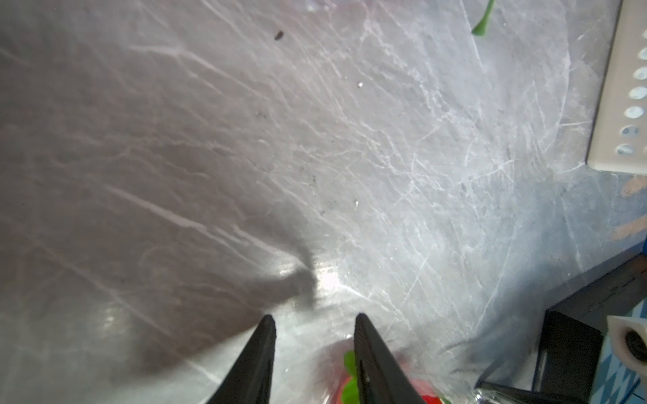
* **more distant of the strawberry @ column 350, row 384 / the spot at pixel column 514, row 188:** The spot at pixel column 514, row 188
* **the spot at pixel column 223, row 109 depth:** 3.2 in
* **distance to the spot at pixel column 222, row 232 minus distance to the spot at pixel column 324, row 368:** -1.3 in
